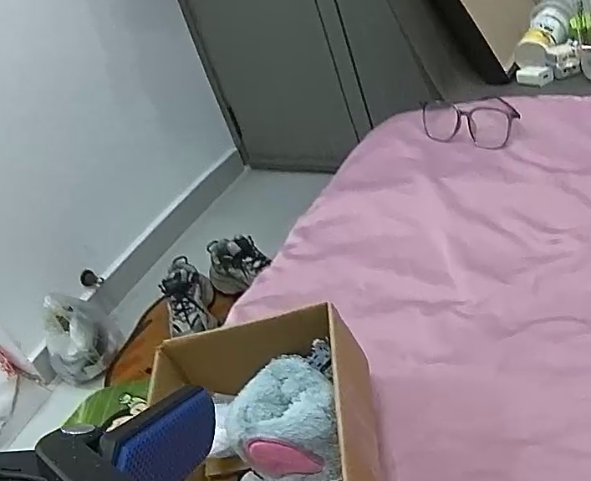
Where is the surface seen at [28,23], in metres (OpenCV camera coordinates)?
(-0.656, -0.504, 1.332)

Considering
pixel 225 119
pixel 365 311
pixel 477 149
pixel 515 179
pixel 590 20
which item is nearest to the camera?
pixel 365 311

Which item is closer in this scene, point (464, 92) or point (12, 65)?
point (464, 92)

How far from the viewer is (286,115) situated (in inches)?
69.43

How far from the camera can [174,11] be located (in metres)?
1.679

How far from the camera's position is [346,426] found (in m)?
0.389

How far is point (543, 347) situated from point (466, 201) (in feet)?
0.735

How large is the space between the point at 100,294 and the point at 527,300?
1258mm

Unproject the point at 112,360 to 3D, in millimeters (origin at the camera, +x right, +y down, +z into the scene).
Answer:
(-439, 278, 1416)

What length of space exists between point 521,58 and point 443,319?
58.4cm

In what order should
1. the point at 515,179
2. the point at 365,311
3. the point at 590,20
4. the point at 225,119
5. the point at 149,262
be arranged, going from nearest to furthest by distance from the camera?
1. the point at 365,311
2. the point at 515,179
3. the point at 590,20
4. the point at 149,262
5. the point at 225,119

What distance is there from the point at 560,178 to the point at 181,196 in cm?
132.1

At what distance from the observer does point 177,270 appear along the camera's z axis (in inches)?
53.78

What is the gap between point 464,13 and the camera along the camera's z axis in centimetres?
89.3

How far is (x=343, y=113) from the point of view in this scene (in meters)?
1.642

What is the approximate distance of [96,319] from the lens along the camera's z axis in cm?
140.0

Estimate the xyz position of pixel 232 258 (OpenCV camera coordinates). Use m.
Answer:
(-0.140, 0.038, 1.383)

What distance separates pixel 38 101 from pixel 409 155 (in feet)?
3.352

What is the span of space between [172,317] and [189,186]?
1.846 ft

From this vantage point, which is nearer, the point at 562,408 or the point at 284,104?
the point at 562,408

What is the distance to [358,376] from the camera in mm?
461

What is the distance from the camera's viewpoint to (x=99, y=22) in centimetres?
149.5

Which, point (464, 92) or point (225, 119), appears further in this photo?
point (225, 119)
